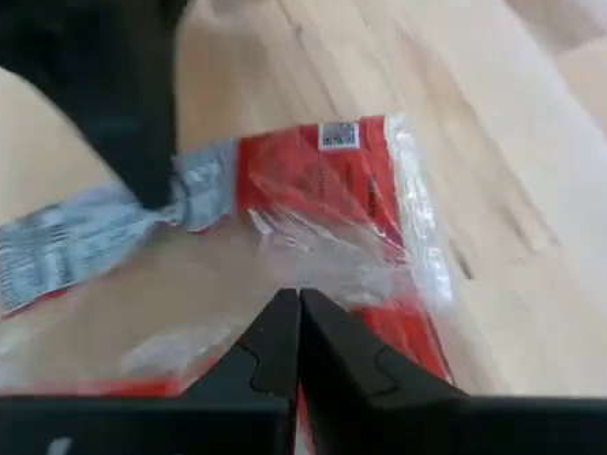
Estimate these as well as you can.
closer to camera (the spot at pixel (x=467, y=100) vs the spot at pixel (x=588, y=307)) ... The spot at pixel (x=588, y=307)
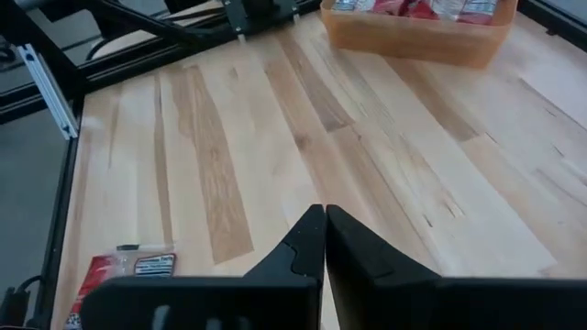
closer to camera (the spot at pixel (x=236, y=212) vs the spot at pixel (x=66, y=83)) ... The spot at pixel (x=236, y=212)
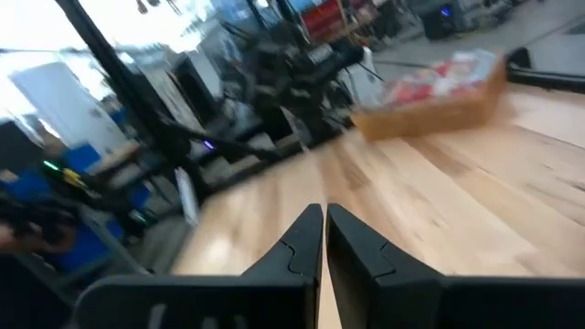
closer to camera (the bags near (x=437, y=74) vs the spot at pixel (x=187, y=64)) ... The bags near (x=437, y=74)
